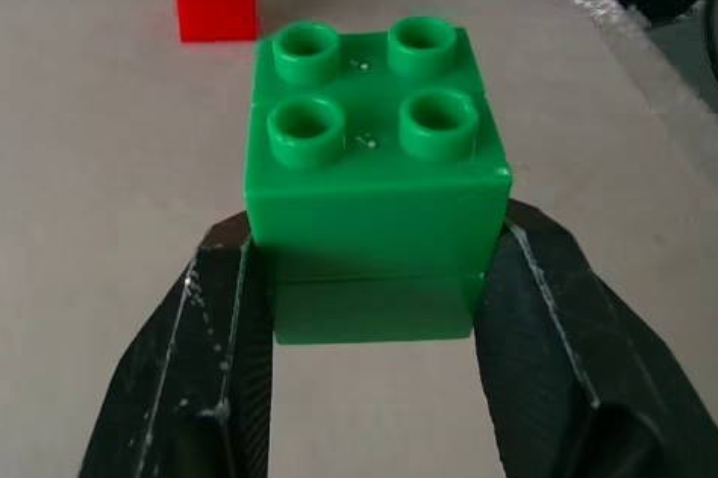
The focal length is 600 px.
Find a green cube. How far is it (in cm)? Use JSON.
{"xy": [377, 171], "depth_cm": 7.4}
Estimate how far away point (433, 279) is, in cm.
8.4
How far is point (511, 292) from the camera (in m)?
0.075
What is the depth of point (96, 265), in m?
0.156
